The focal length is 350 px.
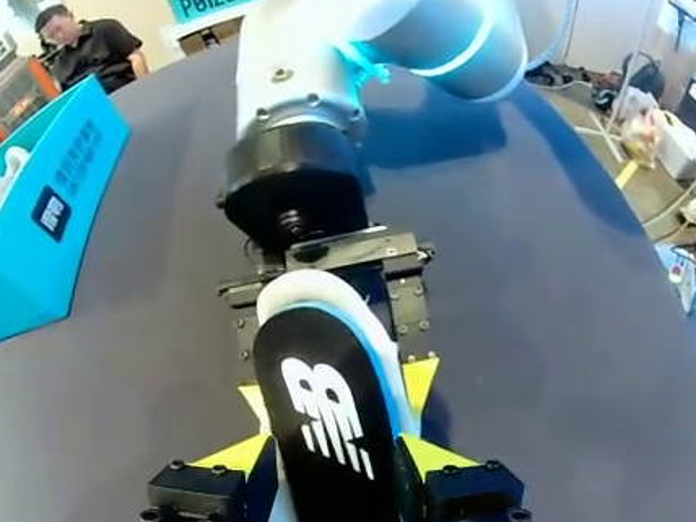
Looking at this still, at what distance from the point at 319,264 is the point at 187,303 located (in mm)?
158

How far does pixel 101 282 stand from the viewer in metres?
0.313

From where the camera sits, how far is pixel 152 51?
5.156 feet

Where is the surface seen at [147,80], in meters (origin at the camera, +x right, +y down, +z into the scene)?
(-0.465, -0.450, 0.637)

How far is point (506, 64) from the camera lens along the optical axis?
0.231 m

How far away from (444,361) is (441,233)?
0.112 metres

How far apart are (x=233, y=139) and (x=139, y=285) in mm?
218

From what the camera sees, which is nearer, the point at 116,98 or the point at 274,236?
the point at 274,236

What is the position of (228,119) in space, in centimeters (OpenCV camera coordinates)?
(-16.5, -20.4, 43.7)

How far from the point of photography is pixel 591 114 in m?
1.587

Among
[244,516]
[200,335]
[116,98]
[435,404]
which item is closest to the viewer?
[244,516]

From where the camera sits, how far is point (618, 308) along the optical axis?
0.228 metres

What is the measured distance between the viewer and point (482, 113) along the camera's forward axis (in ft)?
1.241

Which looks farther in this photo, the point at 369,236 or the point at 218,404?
the point at 218,404

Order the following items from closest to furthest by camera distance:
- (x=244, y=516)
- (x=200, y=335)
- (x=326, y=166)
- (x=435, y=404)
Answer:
(x=244, y=516), (x=326, y=166), (x=435, y=404), (x=200, y=335)

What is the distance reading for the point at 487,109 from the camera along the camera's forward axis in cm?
38.1

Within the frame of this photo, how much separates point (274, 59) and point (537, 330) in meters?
0.280

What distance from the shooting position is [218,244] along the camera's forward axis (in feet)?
1.023

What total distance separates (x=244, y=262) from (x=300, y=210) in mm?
154

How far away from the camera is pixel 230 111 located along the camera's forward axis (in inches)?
17.70

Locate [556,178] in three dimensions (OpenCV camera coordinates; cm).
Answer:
(22.0, -9.5, 31.0)

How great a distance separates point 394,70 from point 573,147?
0.889 ft

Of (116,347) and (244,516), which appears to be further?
(116,347)
